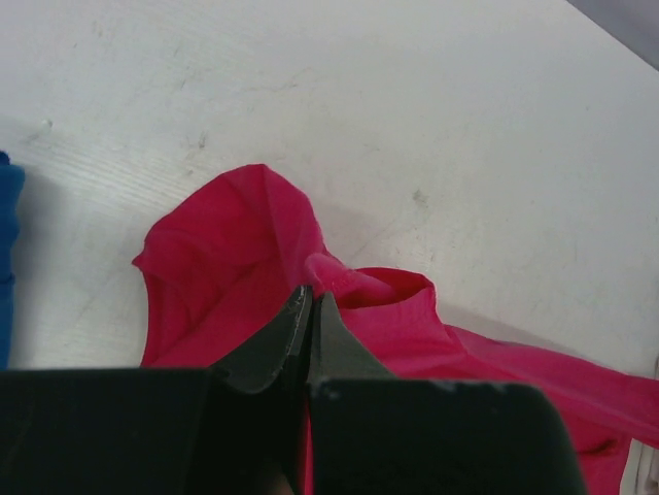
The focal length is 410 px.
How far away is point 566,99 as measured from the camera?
43.2 cm

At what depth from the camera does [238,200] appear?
0.975ft

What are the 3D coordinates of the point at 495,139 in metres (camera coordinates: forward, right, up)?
(0.399, 0.167, 0.111)

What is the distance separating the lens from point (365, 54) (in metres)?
0.341

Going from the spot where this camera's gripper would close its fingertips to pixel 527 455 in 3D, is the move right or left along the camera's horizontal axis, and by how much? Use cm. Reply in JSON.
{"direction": "right", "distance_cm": 2.0}

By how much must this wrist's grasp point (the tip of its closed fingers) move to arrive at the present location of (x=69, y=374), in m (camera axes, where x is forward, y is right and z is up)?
(-0.116, -0.016, 0.007)

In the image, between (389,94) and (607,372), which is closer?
(389,94)

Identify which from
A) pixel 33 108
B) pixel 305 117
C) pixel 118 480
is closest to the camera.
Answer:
pixel 118 480

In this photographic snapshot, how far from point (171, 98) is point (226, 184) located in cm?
7.1

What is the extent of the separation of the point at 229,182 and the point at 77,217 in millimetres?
104

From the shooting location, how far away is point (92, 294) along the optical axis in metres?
0.276

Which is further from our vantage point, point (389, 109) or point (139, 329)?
point (389, 109)

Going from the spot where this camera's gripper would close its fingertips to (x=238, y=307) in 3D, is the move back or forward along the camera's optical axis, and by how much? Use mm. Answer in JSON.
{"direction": "forward", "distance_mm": 148}

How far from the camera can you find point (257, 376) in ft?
0.234

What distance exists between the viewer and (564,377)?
0.422 metres

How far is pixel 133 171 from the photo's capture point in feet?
0.923

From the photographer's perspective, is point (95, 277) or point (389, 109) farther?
point (389, 109)

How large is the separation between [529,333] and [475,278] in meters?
0.099

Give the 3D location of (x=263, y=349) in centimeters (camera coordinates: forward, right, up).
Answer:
(8.9, -1.4, -2.1)

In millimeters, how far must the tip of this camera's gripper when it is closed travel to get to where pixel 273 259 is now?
157

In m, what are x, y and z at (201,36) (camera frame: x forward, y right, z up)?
(0.292, -0.092, 0.157)

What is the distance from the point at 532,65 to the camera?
0.411 metres

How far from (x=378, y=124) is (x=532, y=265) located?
0.228 meters

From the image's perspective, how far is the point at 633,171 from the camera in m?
0.481

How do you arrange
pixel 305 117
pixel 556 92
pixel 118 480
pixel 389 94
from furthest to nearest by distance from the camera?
1. pixel 556 92
2. pixel 389 94
3. pixel 305 117
4. pixel 118 480

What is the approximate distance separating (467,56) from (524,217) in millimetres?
170

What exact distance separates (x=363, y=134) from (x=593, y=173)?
0.958ft
